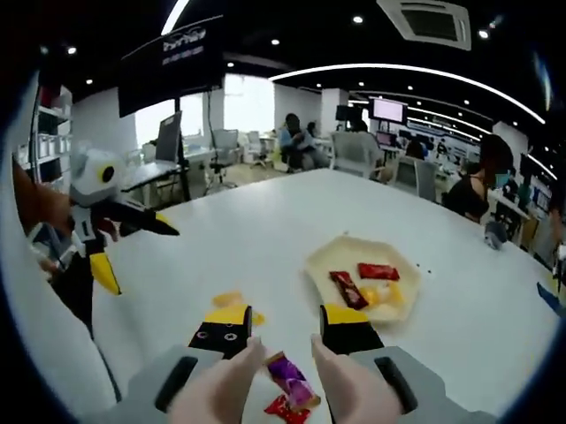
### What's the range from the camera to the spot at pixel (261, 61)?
3256 millimetres.

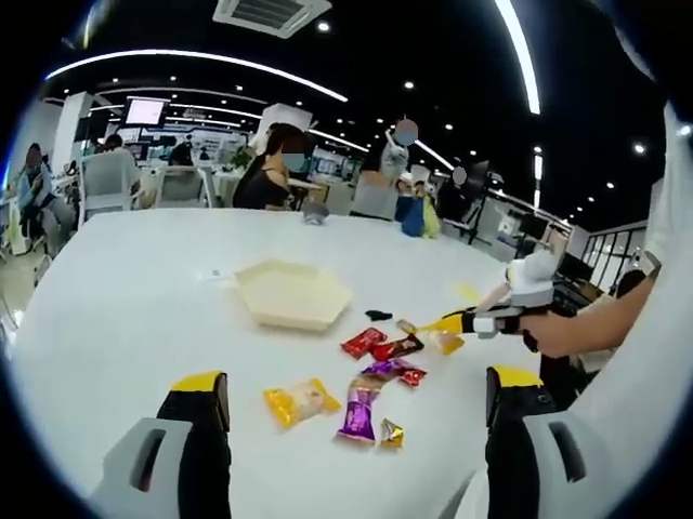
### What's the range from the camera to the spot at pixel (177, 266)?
378 millimetres.

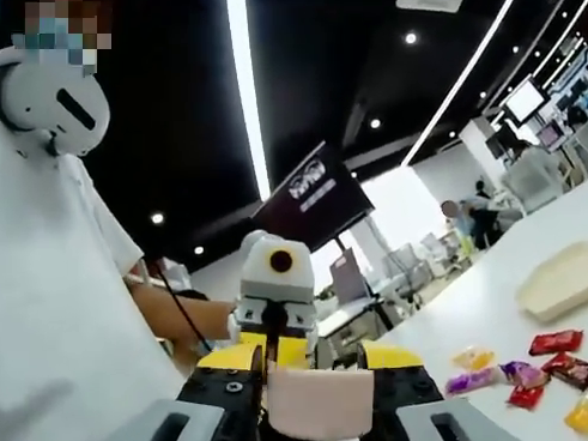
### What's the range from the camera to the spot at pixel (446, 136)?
5158 millimetres.

